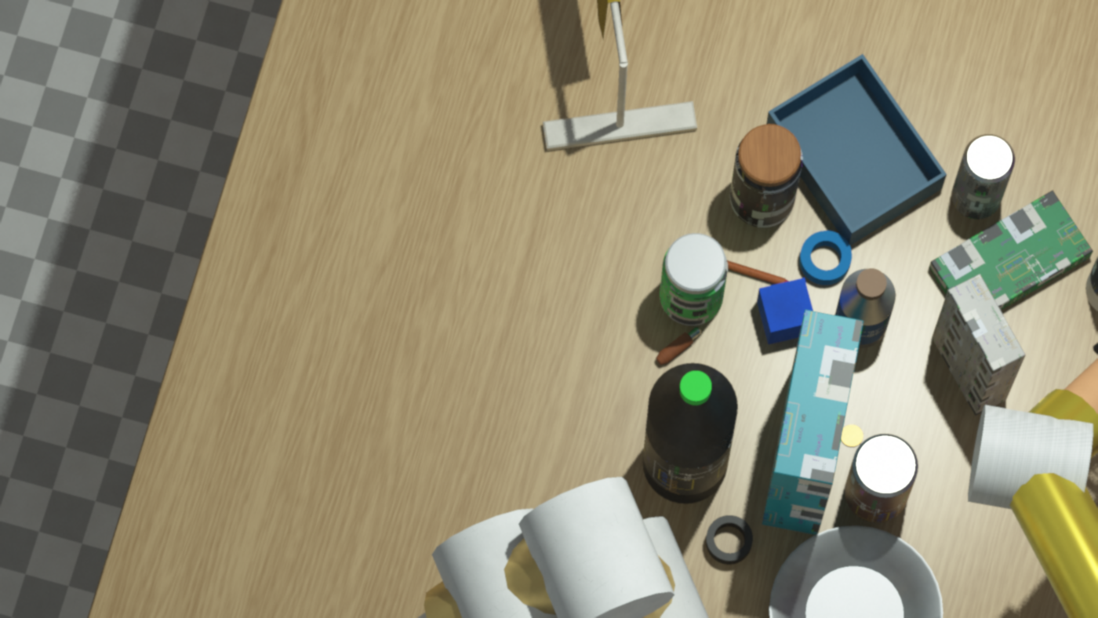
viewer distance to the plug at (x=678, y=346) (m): 4.27
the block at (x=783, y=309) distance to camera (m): 4.24
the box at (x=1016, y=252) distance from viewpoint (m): 4.28
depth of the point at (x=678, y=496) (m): 4.21
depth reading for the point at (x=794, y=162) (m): 4.17
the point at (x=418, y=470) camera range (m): 4.24
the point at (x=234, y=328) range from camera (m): 4.29
